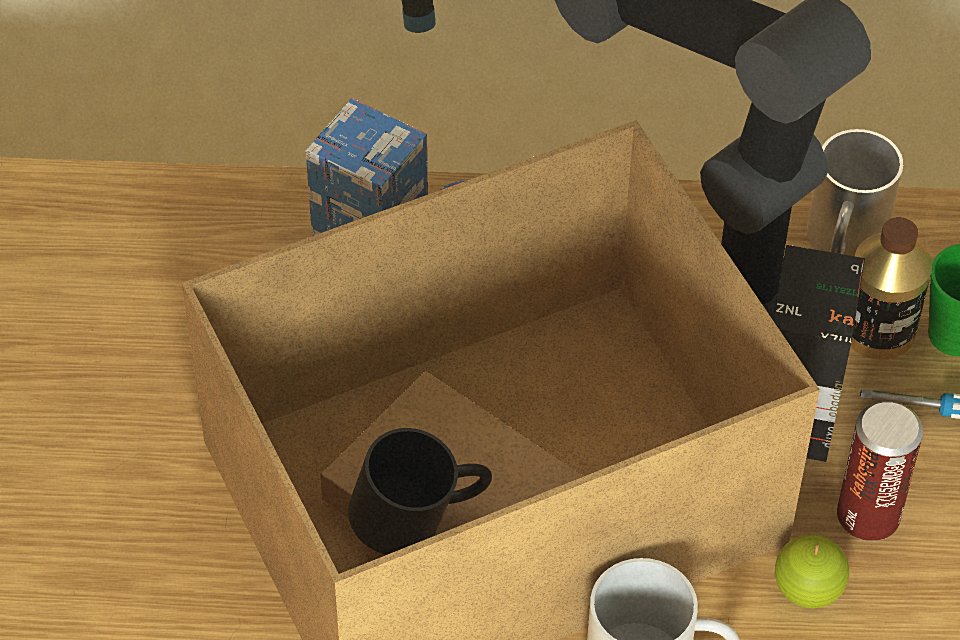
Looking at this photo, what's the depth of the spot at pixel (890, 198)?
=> About 221 centimetres
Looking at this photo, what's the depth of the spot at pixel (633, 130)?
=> About 207 centimetres
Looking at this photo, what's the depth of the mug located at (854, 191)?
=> About 218 centimetres
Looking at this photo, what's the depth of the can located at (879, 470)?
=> About 200 centimetres
